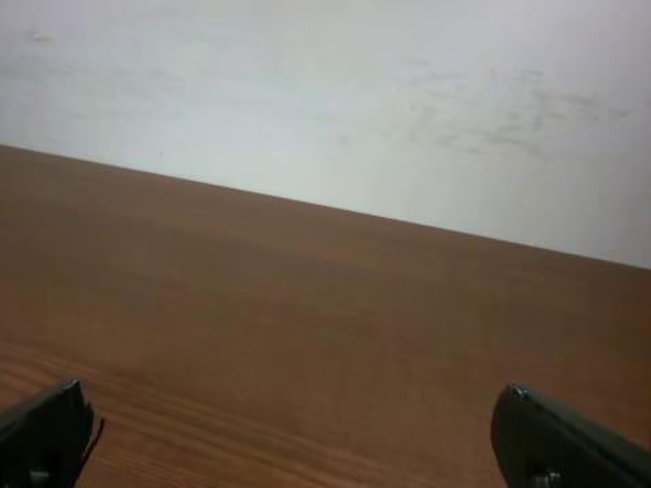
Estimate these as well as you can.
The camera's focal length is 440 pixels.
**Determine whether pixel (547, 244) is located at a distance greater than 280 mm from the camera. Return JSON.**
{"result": true}

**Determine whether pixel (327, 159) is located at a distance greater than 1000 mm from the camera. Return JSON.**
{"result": false}

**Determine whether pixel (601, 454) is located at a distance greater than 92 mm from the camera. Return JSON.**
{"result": false}

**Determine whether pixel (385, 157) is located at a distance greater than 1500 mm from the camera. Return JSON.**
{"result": false}

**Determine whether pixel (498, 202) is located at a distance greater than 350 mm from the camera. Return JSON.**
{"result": true}

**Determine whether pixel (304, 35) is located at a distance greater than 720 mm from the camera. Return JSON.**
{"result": false}

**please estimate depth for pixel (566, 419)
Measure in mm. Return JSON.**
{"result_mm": 77}

